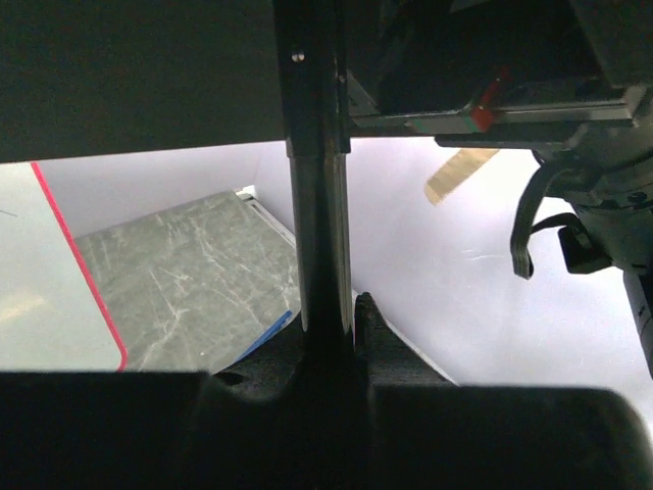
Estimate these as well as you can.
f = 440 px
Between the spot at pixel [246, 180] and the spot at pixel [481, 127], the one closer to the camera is the spot at pixel [481, 127].
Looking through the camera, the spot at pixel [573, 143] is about 10.7 cm away.
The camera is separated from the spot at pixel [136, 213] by 76.6 cm.
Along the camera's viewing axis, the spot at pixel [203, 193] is 85.6 cm out.
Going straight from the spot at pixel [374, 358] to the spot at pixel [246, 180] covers 86.7 cm.
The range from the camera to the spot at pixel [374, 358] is 8.7 cm.
